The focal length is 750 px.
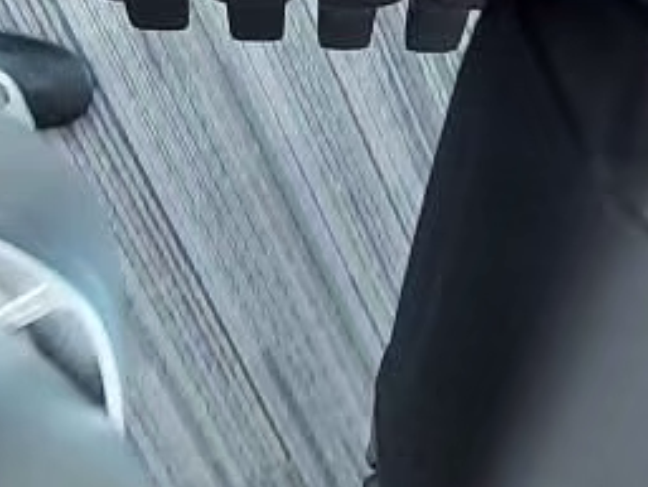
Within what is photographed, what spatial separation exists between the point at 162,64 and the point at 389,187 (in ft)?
0.731

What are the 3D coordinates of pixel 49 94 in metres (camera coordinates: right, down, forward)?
(-0.200, -0.108, 0.533)

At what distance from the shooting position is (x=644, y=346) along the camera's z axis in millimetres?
47

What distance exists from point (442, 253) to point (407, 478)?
0.020m

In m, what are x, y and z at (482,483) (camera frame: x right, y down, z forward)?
(0.012, 0.017, 0.058)

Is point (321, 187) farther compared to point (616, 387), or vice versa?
point (321, 187)

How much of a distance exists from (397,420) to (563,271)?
1.13 inches

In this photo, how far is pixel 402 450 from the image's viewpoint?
6.9 centimetres

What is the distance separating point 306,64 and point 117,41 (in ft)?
0.503

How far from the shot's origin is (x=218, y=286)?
628 mm

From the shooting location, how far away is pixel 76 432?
0.426 feet

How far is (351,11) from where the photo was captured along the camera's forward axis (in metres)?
0.121

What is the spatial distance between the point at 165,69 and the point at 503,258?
0.557m

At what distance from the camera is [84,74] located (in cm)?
55.4

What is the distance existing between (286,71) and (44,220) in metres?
0.476

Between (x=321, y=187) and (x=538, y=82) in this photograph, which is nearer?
(x=538, y=82)

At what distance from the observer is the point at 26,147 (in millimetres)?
177

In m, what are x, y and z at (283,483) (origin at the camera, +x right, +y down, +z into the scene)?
(-0.036, 0.206, 0.684)

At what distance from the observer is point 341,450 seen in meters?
0.697

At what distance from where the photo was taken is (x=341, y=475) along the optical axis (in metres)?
0.702
